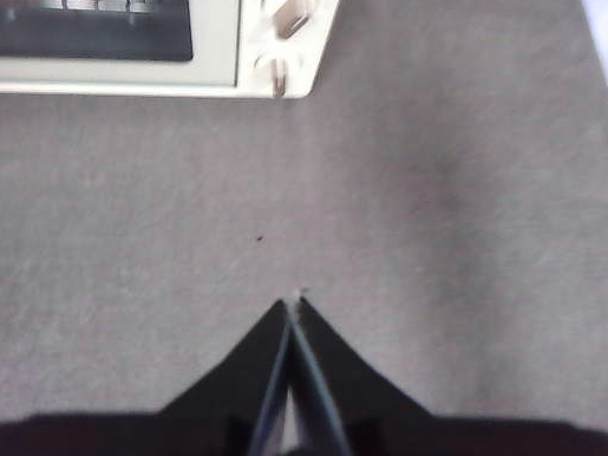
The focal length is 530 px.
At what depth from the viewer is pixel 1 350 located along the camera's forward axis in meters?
0.392

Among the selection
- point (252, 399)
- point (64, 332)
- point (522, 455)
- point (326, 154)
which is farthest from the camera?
point (326, 154)

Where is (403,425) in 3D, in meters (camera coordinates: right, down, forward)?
(0.011, 0.021, 0.059)

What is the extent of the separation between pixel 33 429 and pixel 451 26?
0.574 metres

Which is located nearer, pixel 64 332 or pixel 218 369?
pixel 218 369

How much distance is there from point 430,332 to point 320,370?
38.7cm

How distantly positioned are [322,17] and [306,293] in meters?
0.219

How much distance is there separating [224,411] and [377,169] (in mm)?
426

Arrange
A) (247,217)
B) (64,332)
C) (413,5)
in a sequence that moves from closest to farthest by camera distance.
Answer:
(64,332), (247,217), (413,5)

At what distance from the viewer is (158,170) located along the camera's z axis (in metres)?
0.452

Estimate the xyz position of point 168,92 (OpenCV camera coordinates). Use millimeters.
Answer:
(-114, -114, 443)

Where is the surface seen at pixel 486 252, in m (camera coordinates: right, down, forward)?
(0.167, 0.022, 0.491)

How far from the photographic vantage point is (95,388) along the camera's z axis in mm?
398

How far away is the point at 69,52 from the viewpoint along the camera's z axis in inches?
15.37

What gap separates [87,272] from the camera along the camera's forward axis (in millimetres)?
418

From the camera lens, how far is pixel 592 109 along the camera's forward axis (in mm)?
557

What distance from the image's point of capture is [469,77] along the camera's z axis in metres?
0.538

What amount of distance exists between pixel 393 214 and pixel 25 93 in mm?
336

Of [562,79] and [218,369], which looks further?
[562,79]

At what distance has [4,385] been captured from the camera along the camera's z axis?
0.387 metres

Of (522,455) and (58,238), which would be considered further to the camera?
(58,238)

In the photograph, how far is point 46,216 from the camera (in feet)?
1.390

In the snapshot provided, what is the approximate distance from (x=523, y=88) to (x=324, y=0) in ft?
0.965
